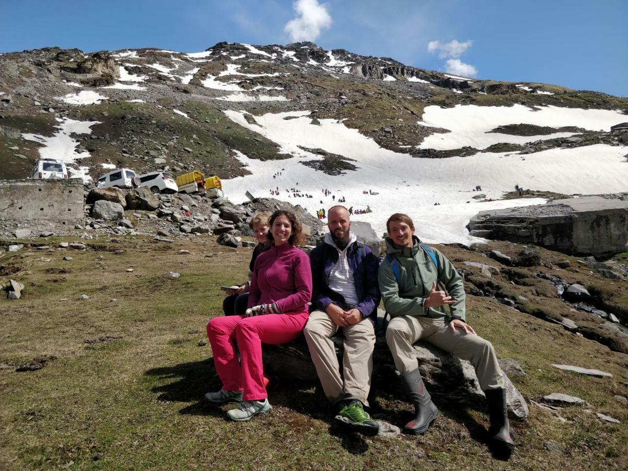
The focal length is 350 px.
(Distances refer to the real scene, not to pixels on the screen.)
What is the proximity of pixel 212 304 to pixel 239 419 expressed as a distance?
21.4ft

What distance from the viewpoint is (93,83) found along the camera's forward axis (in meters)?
73.1

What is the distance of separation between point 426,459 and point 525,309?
11.3 m

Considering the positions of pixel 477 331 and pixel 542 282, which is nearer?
pixel 477 331

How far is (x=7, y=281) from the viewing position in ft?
38.0

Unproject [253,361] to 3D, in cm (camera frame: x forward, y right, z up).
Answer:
(423, -72, -150)

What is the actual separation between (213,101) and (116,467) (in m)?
85.8

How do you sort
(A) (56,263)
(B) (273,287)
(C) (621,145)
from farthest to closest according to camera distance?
(C) (621,145) > (A) (56,263) > (B) (273,287)

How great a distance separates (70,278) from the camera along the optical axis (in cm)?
1252

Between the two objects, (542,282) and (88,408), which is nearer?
(88,408)

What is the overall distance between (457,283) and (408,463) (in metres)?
2.44

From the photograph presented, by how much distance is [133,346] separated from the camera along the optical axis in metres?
6.91

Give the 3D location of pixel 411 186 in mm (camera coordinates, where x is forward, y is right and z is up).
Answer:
(48625, 13320, 6714)

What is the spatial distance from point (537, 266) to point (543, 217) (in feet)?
26.6

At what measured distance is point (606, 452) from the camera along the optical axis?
4039mm

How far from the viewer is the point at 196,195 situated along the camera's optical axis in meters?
27.7

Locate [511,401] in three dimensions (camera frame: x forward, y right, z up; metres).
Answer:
(4.36, 2.43, -2.04)

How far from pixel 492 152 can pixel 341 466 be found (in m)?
69.4

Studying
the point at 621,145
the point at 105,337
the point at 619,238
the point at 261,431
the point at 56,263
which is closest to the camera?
the point at 261,431

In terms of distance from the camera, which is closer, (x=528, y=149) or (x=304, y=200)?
(x=304, y=200)

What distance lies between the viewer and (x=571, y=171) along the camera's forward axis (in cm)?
4997

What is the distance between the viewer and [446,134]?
76938 mm

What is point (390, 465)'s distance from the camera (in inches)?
137
